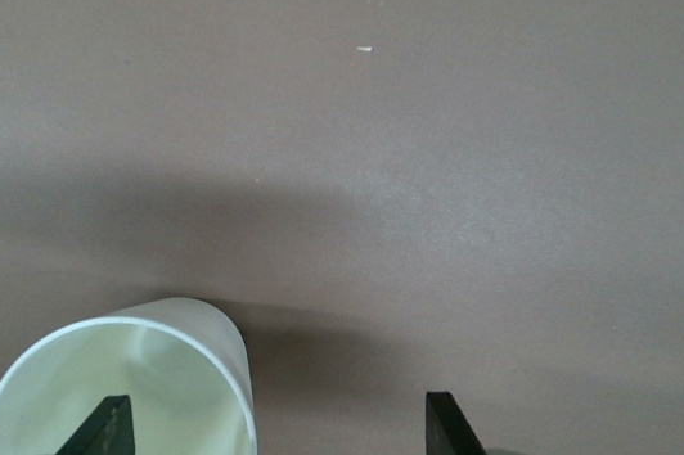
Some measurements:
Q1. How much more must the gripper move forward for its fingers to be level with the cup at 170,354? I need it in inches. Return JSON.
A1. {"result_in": 2.2}

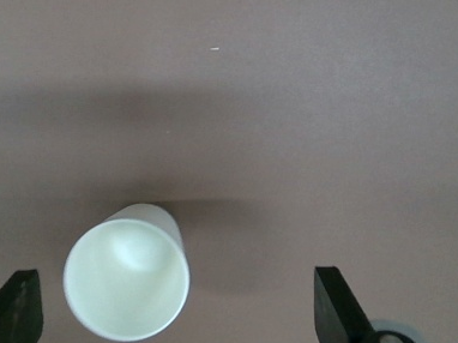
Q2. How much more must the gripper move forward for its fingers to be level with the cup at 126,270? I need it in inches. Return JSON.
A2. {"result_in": 7.2}

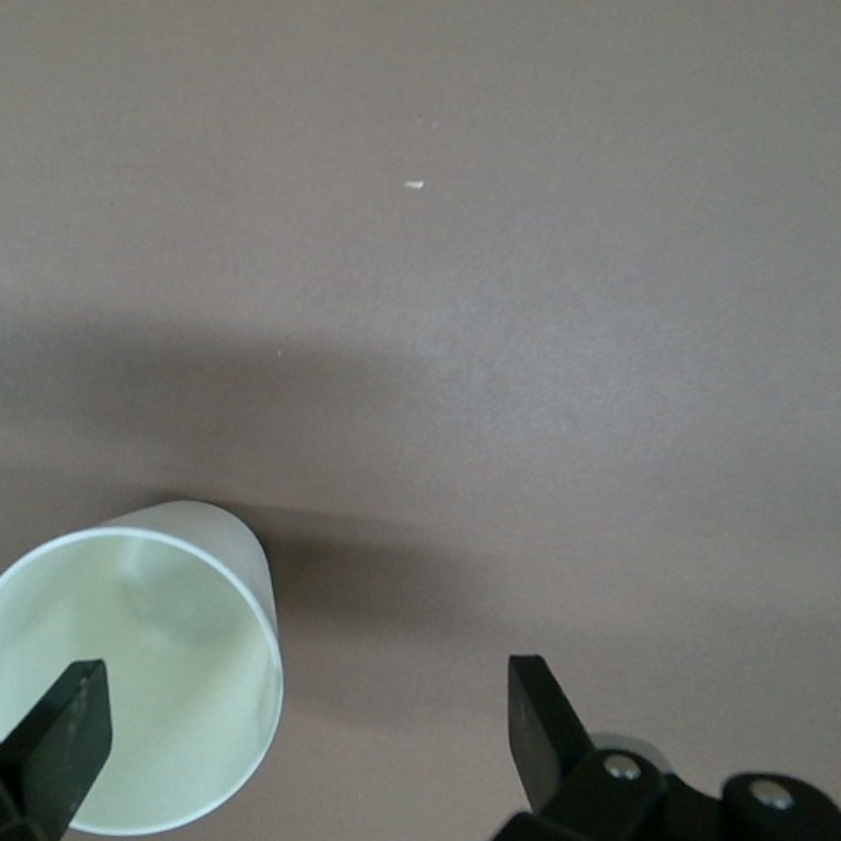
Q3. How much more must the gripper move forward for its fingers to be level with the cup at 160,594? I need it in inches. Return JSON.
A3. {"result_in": 3.1}

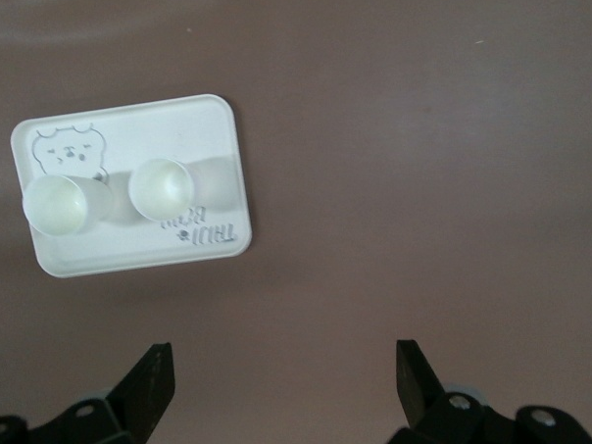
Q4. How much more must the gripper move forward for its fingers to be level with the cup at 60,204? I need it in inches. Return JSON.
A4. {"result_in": 11.7}

